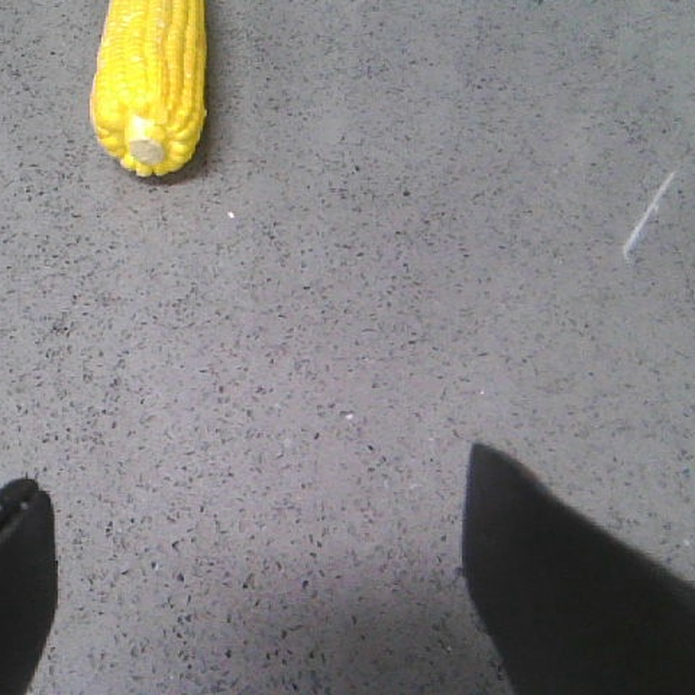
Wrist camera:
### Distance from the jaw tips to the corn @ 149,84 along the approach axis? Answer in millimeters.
about 226mm

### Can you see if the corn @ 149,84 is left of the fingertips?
yes

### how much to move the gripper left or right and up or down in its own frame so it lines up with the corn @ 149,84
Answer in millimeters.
left 48mm, up 62mm

